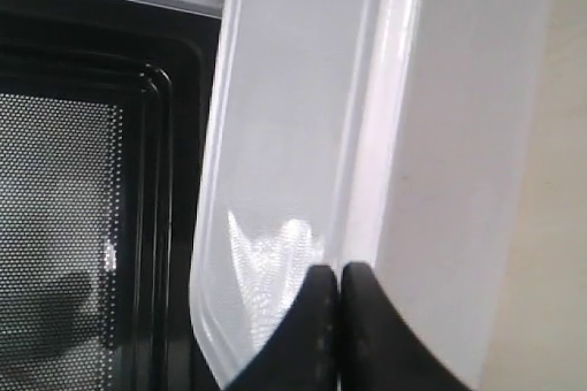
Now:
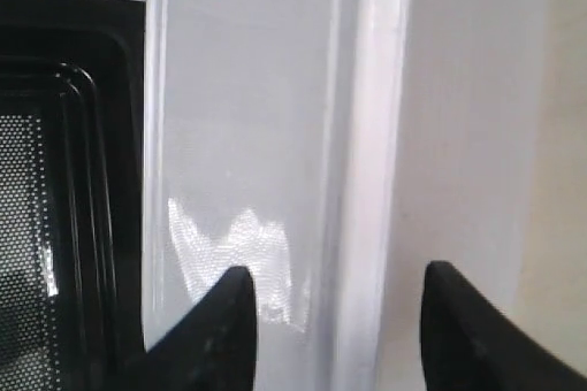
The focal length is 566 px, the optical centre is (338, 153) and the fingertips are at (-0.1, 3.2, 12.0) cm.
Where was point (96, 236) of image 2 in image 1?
[156, 229]
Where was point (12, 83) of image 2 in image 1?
[104, 77]
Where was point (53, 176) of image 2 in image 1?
[127, 169]
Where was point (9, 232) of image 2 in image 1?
[84, 221]
